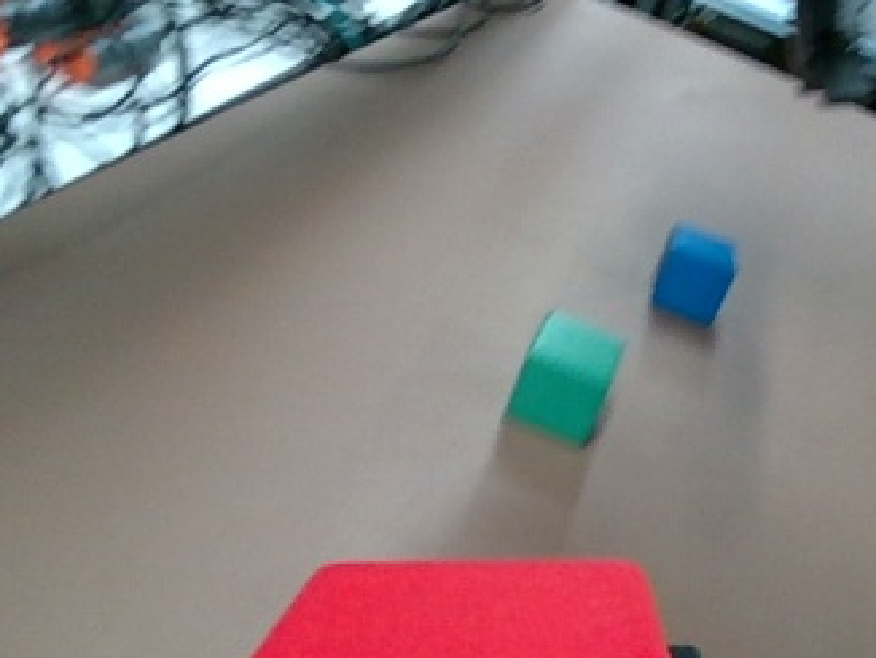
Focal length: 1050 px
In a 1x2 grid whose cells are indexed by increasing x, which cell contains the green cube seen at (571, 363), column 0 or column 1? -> column 1
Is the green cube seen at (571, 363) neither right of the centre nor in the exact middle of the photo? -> no
